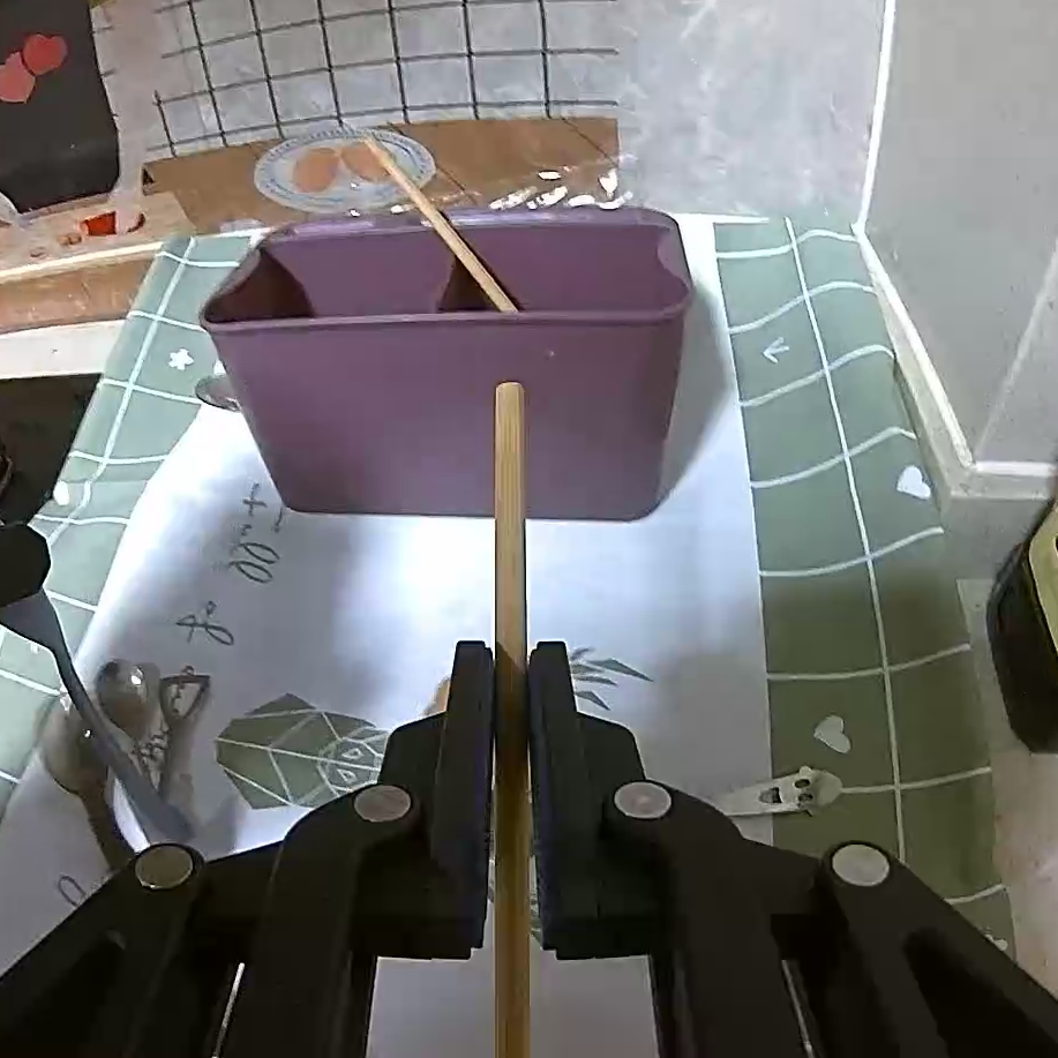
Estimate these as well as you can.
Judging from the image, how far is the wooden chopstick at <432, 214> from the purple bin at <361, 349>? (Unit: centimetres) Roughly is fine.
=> About 8 centimetres.
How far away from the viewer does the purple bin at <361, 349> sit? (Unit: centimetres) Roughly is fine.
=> About 25 centimetres.
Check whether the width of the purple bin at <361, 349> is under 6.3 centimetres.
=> No.
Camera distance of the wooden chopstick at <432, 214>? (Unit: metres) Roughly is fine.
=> About 0.29 metres.
